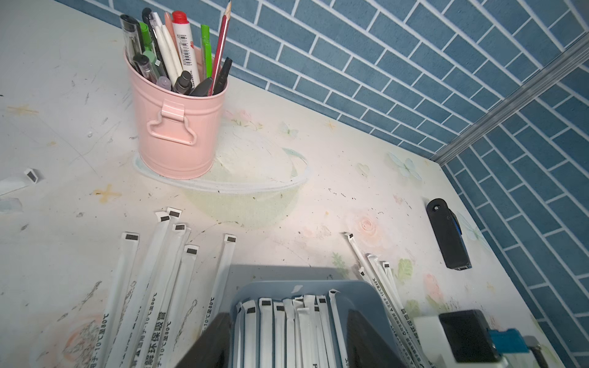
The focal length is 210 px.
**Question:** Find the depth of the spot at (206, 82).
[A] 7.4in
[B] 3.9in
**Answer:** A

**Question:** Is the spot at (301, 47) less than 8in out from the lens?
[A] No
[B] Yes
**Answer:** A

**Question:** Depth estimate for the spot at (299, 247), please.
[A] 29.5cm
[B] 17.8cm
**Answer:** A

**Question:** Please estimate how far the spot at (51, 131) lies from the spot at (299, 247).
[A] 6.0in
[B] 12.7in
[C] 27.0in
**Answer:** B

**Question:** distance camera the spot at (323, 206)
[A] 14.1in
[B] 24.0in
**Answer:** A

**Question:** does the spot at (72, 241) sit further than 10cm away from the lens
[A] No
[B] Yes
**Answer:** B

